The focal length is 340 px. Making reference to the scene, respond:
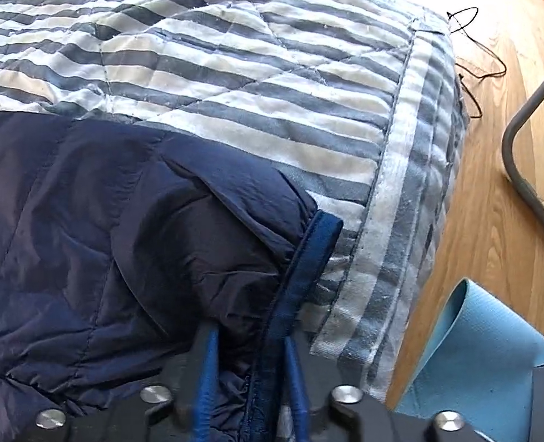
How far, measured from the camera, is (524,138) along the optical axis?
0.593 meters

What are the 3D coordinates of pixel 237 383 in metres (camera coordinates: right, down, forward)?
(-0.011, 0.053, 0.103)

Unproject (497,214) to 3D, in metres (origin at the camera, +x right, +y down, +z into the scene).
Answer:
(0.402, -0.018, 0.516)

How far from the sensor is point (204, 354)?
91mm

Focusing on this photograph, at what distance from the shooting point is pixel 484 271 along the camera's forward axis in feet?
1.549

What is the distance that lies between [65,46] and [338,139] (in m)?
0.194

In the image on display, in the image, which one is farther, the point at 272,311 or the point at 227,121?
the point at 227,121

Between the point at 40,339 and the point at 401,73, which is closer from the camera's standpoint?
the point at 40,339

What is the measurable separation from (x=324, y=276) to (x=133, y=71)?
0.155 metres

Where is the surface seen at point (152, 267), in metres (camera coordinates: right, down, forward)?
(-0.045, 0.017, 0.122)

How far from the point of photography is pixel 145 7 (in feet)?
0.646

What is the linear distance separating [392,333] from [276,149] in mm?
96

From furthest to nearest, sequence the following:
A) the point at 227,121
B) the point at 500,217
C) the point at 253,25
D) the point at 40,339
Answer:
the point at 500,217, the point at 253,25, the point at 227,121, the point at 40,339

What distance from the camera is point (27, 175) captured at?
142 millimetres

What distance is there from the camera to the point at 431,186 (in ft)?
0.519

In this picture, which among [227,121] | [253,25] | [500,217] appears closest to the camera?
[227,121]

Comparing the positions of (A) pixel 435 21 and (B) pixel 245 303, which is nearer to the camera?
(B) pixel 245 303

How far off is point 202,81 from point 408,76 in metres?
0.118

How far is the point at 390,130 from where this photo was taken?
160 mm

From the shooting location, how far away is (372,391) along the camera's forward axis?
12.0 centimetres

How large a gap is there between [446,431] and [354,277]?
0.248ft

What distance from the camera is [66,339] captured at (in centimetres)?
11.0
